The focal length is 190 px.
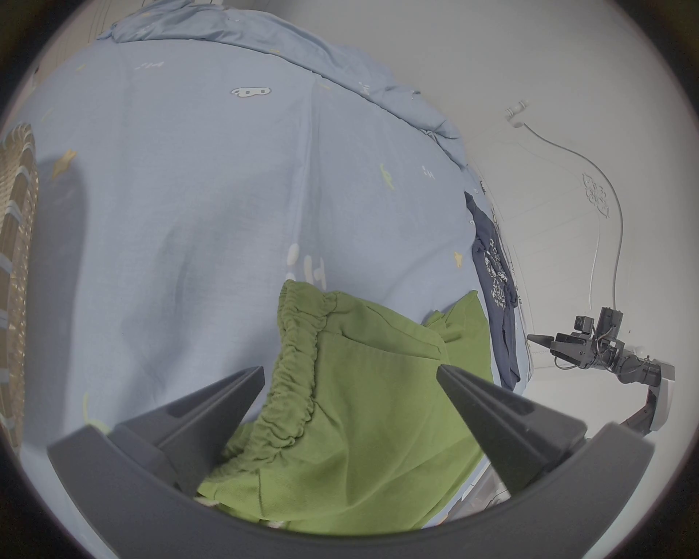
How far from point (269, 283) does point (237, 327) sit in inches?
1.58

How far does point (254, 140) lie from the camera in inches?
6.33

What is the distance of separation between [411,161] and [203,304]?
451mm

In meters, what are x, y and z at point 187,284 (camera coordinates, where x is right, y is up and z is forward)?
(-0.109, -0.003, 0.103)

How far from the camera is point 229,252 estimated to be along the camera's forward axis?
0.125 meters

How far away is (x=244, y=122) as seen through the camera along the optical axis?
0.520 feet

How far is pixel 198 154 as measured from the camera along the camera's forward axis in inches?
4.85

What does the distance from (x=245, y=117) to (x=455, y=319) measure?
385 millimetres

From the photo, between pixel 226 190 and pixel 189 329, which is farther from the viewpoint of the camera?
pixel 226 190

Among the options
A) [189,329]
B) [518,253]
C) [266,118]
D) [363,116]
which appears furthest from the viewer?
[518,253]

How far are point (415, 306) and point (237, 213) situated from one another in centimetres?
21.4

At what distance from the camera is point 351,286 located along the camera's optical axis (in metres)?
0.179

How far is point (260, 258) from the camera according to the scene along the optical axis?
137mm

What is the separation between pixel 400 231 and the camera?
9.93 inches

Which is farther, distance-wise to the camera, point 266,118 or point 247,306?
point 266,118

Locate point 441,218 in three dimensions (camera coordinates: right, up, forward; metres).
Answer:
(0.188, 0.123, 0.353)

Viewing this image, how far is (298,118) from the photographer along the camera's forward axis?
0.208 m

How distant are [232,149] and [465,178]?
0.884 metres

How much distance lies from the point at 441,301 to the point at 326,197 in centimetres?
21.4

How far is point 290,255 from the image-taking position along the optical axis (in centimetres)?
15.2

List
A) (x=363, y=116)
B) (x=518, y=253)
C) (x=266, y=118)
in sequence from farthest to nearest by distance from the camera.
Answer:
1. (x=518, y=253)
2. (x=363, y=116)
3. (x=266, y=118)

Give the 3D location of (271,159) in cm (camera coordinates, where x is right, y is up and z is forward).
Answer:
(-8.1, 12.4, 16.6)

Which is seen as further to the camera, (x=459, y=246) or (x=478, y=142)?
(x=478, y=142)
